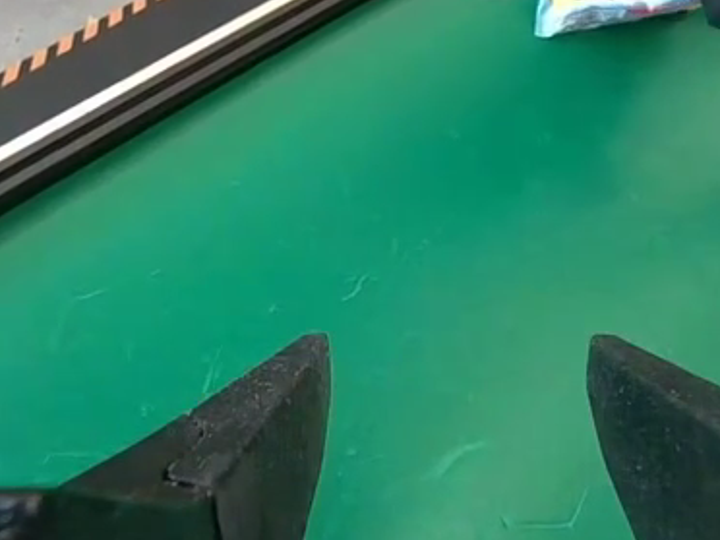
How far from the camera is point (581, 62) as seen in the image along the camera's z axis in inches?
17.84

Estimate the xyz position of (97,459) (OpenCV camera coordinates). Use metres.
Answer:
(-0.132, 0.096, 0.329)

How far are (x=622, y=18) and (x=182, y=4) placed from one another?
120.5 centimetres

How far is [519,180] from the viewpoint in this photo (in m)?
0.411

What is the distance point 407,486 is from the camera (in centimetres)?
33.7

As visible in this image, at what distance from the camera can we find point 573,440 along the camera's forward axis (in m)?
0.353

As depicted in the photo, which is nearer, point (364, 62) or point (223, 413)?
point (223, 413)

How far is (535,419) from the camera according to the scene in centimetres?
35.5

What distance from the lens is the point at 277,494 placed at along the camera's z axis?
7.9 centimetres

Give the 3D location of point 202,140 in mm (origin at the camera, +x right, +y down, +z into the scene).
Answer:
(-98, -82, 398)

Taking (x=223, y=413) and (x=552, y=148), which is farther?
(x=552, y=148)

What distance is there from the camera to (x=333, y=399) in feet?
1.146

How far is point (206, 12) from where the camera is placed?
1411 mm

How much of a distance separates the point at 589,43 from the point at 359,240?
24.5 cm

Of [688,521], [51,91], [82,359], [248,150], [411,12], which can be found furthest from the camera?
[51,91]

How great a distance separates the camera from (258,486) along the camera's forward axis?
72mm

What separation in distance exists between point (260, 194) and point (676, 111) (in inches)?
12.17

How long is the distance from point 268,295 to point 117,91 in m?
0.159

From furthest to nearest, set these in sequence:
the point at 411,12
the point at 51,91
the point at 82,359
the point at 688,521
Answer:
the point at 51,91
the point at 411,12
the point at 82,359
the point at 688,521

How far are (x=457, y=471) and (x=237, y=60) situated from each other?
11.28 inches

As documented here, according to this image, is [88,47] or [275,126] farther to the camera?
[88,47]

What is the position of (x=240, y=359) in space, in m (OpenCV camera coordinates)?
(-0.065, 0.049, 0.353)

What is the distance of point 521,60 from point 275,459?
0.429 metres
